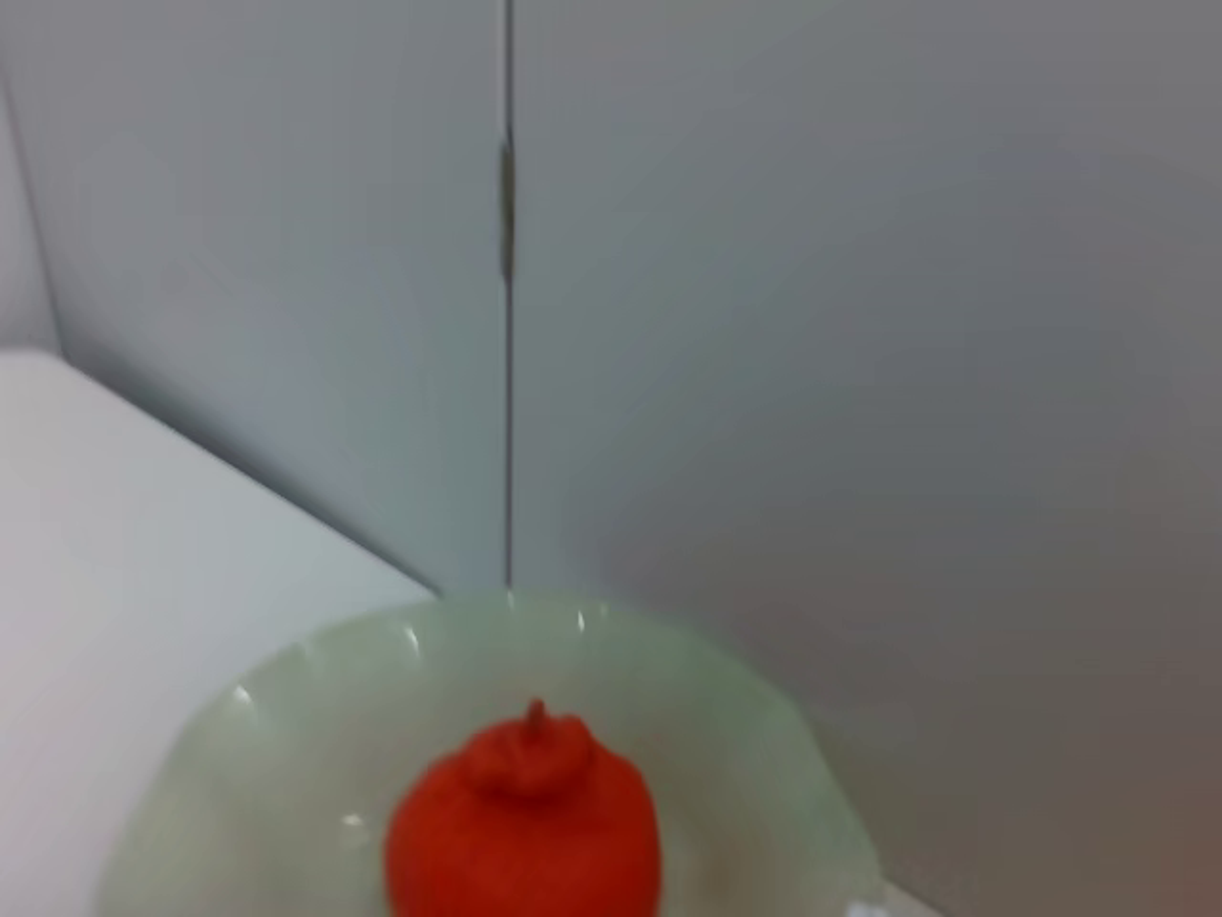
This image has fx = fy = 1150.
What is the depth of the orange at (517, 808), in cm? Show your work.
Actual size ~ 7.9 cm
Endpoints: (398, 808), (653, 808)
Size in the image = 653 - 398 = 255 px
Depth = focal length * actual size / size in the image = 1150 * 7.9 / 255 = 35.6 cm
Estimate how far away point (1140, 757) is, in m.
0.316
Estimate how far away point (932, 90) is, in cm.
27.9
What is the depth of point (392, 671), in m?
0.411
